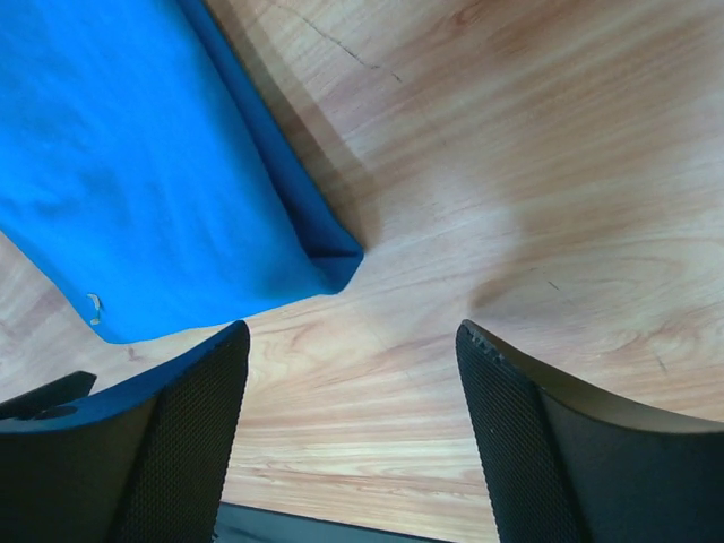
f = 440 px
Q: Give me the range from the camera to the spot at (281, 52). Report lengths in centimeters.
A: About 12.1 cm.
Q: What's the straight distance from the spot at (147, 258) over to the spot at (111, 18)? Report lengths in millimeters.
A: About 82 mm.
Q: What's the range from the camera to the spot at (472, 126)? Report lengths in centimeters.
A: About 11.1 cm.
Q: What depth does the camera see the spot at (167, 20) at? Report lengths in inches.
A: About 4.4 in.
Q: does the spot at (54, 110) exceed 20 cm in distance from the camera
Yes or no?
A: No.
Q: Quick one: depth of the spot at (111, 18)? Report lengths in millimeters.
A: About 116 mm.
